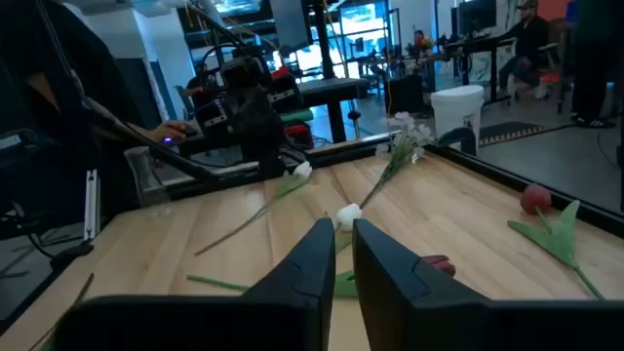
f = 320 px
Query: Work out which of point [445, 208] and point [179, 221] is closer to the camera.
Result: point [445, 208]
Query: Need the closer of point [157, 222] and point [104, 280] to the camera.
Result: point [104, 280]
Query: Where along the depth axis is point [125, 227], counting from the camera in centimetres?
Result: 62.7
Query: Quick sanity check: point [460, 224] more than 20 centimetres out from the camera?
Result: yep
